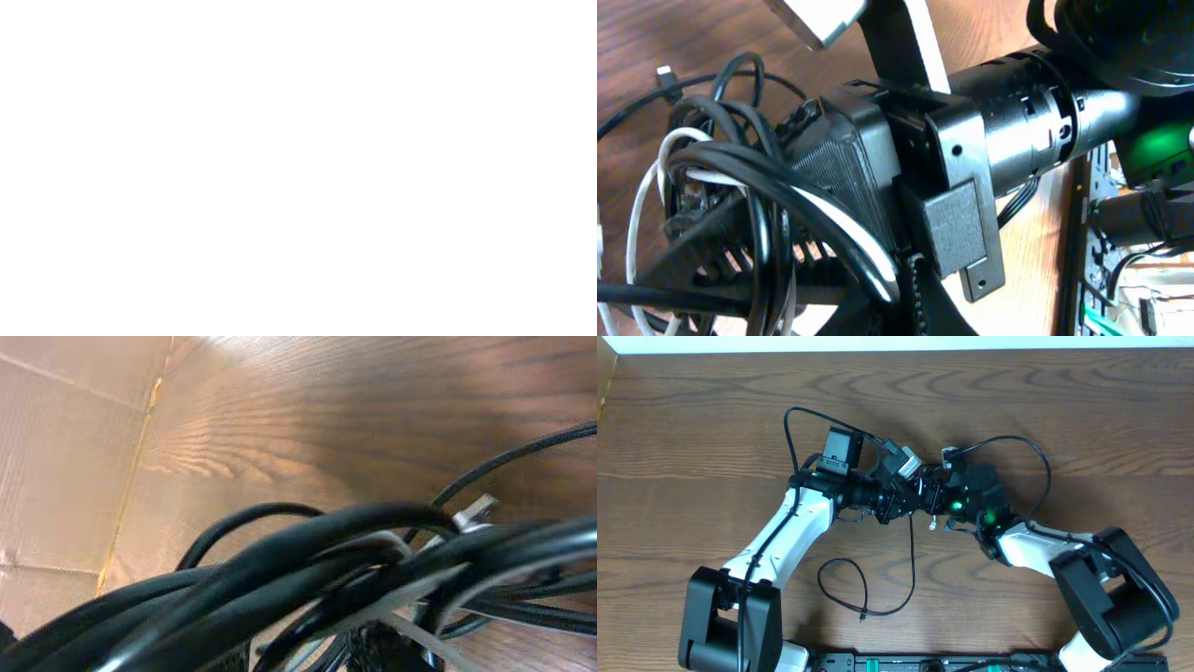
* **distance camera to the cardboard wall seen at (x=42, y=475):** 64.1 cm
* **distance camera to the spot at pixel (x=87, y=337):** 65.1 cm
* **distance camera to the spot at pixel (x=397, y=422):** 19.6 cm
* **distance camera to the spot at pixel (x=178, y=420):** 56.0 cm
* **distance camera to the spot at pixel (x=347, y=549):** 7.5 cm
